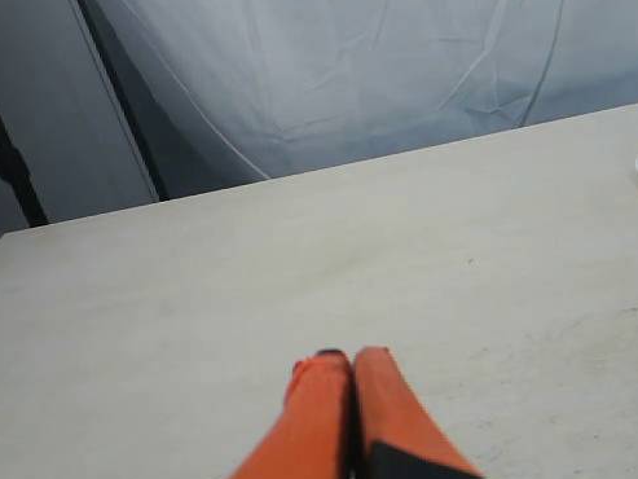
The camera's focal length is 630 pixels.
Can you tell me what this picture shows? A mostly bare, pale tabletop is seen past a gripper's orange fingers, with wrinkled, bluish-grey sheeting hanging behind it.
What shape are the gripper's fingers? They are long and narrow, tapering towards their tips.
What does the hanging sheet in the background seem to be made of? It looks like thin plastic or a similar wrinkled sheet material.
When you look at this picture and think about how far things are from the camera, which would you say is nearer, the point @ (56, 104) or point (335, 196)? Point (335, 196).
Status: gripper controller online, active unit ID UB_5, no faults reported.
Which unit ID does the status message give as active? UB_5
